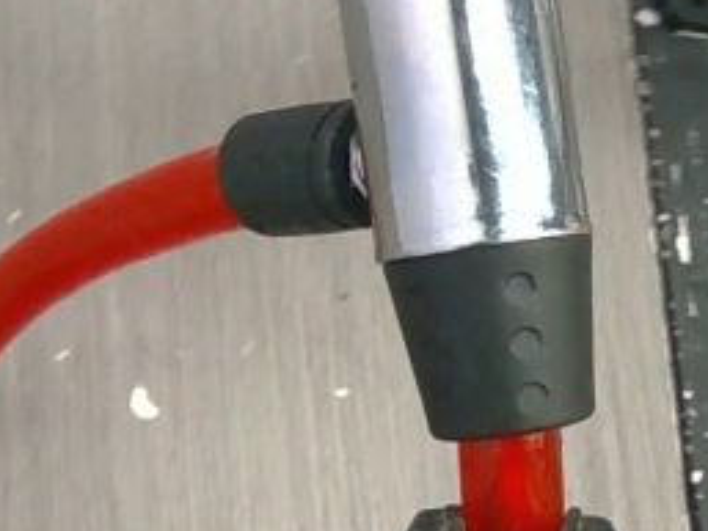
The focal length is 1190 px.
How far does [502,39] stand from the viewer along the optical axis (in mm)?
126

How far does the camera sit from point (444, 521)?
135mm

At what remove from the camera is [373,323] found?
1.323ft

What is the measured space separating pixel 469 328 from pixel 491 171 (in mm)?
17

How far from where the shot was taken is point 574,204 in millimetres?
130

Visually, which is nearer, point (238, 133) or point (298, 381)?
point (238, 133)

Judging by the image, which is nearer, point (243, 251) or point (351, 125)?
point (351, 125)

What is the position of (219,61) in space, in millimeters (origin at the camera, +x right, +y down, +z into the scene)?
(-43, -66, 414)

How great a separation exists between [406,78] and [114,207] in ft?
0.245

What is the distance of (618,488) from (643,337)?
0.059m

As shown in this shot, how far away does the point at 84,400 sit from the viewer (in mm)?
368

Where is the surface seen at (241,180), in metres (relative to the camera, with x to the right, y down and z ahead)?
(-0.014, -0.011, 0.159)

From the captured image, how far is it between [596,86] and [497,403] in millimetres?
352

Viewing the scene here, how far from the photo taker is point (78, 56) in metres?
0.401

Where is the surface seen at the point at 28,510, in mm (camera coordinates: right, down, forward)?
(-93, 72, 354)

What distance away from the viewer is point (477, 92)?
126 mm

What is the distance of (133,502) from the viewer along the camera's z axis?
0.363 meters

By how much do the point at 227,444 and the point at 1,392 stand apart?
6.7 cm

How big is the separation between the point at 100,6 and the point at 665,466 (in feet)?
0.813

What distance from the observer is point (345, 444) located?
388 mm
